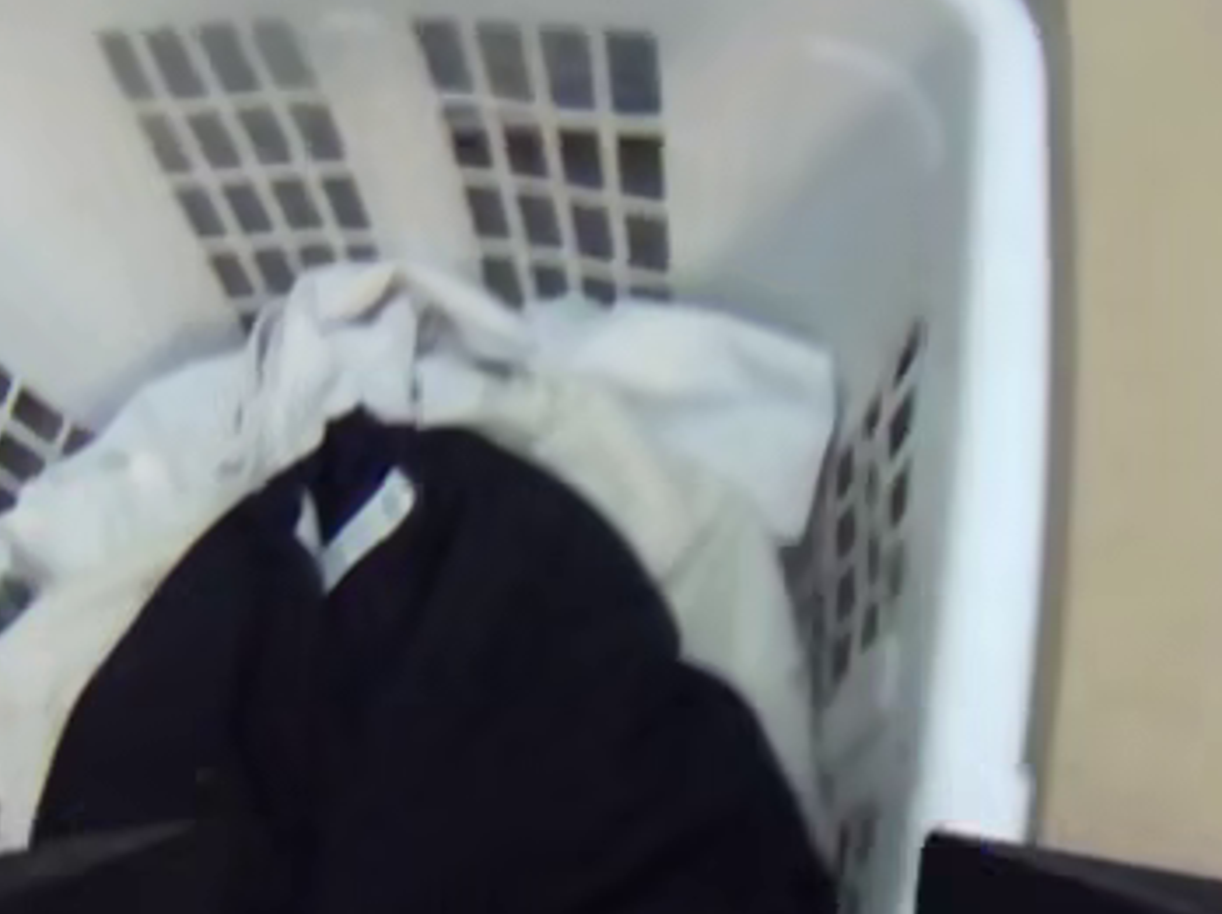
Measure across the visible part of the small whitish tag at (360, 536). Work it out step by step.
Actual size ≈ 3.9 cm
Endpoints: (323, 577), (412, 482)
Size in the image = √((412 - 323)² + (577 - 482)²) = 130 px
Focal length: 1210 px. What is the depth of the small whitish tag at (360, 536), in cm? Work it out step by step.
Depth = focal length · actual size / size in the image = 1210 · 3.9 / 130 = 36.3 cm
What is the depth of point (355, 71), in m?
0.373
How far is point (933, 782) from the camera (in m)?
0.221
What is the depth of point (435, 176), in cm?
41.0
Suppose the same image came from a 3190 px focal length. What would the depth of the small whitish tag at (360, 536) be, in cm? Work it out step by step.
Depth = focal length · actual size / size in the image = 3190 · 3.9 / 130 = 95.7 cm
